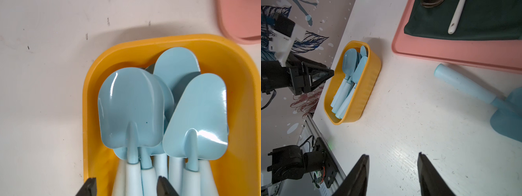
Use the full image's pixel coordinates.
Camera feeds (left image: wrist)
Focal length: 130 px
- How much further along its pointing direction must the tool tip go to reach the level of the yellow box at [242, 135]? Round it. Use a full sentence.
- The forward distance from the fingertips along the gripper's axis to the yellow box at [242, 135] is 4 cm.
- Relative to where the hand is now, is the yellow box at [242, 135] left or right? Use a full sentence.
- To line up with the yellow box at [242, 135], the gripper must shift right.
